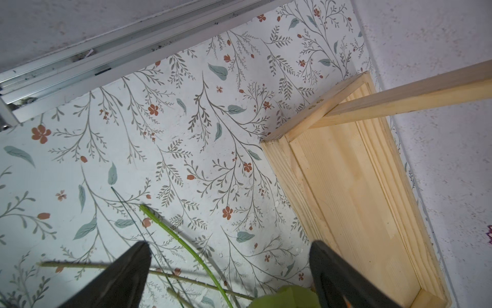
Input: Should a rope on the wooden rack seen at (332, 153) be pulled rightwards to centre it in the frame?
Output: No.
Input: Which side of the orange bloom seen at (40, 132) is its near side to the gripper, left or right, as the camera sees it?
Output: Right.
